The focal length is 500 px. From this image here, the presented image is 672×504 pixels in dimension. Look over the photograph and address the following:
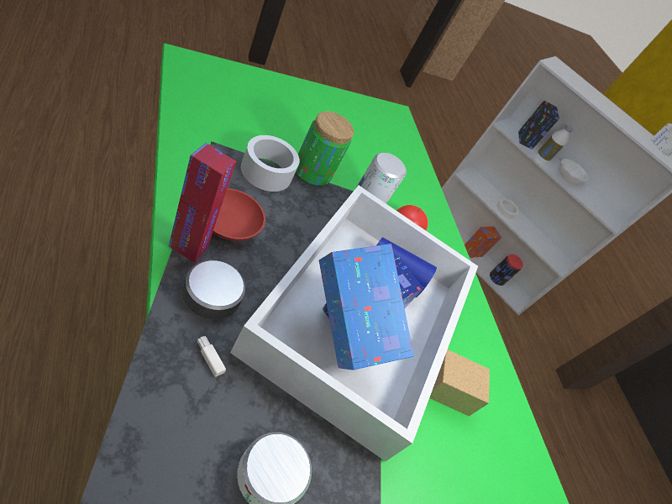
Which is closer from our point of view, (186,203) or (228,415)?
(228,415)

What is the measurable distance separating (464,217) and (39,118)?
1.896 metres

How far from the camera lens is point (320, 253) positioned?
872 millimetres

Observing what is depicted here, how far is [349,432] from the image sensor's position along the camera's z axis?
26.88 inches

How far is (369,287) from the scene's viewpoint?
0.662 metres

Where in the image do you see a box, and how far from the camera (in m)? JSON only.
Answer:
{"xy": [365, 307], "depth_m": 0.656}

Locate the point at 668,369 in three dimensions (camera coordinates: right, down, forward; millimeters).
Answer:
(1384, 488, 2093)

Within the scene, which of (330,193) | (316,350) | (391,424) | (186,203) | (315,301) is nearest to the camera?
(391,424)

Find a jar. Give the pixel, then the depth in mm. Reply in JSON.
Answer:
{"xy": [324, 148], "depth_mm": 907}

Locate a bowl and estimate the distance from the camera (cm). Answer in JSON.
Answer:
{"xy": [238, 217], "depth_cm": 84.9}

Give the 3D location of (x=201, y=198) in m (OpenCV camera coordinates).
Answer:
(-0.180, -0.071, 0.670)

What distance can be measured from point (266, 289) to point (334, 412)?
22.1cm

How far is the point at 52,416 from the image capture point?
1.328 meters

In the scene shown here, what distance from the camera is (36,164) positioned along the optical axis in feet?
5.873

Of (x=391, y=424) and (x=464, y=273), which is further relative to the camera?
(x=464, y=273)

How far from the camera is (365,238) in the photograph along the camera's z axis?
94.1cm

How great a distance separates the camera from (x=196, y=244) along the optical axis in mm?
733

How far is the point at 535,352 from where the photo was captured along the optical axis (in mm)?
2202

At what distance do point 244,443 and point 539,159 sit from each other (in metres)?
1.777

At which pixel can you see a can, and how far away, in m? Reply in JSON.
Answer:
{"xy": [274, 470], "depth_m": 0.587}

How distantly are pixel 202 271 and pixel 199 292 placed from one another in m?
0.036
